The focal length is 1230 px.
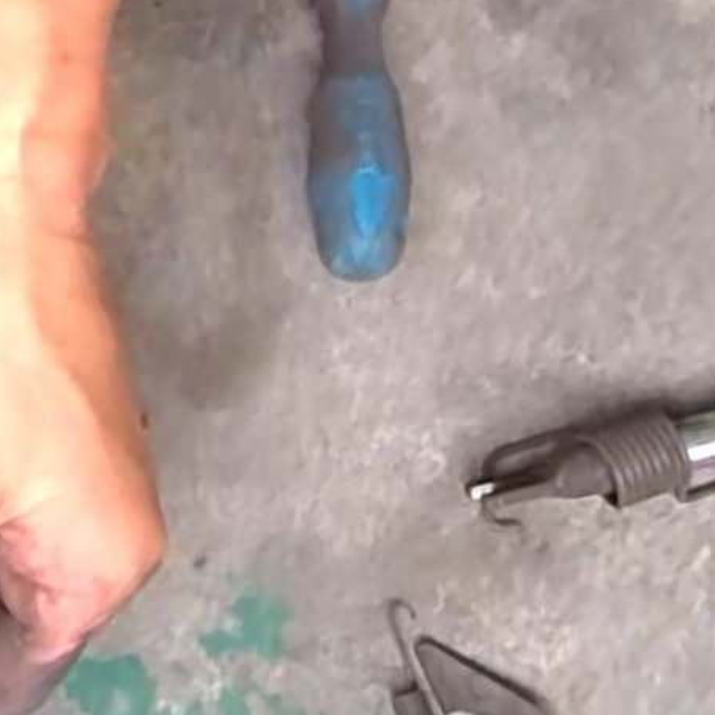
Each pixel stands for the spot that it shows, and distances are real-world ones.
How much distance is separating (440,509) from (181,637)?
3.08 inches

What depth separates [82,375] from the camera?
246mm

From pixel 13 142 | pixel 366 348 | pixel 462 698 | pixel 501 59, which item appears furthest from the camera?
pixel 501 59

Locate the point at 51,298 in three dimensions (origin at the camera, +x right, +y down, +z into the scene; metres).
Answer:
(-0.061, -0.012, 0.244)

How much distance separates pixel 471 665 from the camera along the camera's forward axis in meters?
0.33

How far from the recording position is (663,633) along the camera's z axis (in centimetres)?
33.6

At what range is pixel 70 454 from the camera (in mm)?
240

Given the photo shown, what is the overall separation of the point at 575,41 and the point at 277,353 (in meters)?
0.14

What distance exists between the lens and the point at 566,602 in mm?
336

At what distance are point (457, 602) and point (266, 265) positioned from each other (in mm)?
111

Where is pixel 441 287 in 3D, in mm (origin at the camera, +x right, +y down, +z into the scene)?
(24, -21, 364)

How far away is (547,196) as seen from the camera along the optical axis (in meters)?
0.38

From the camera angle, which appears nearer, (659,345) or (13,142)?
(13,142)

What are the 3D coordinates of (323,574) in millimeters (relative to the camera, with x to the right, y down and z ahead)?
(-9, 58, 334)

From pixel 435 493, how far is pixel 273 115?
127 millimetres

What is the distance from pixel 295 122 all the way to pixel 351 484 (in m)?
0.12

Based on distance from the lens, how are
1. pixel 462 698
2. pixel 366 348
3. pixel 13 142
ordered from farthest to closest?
pixel 366 348 → pixel 462 698 → pixel 13 142

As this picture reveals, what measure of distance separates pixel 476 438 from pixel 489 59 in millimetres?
124

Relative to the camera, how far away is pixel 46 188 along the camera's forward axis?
24.5 cm

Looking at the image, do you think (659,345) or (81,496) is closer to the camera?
(81,496)

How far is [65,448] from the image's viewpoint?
0.24m

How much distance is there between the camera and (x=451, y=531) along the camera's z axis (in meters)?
0.34
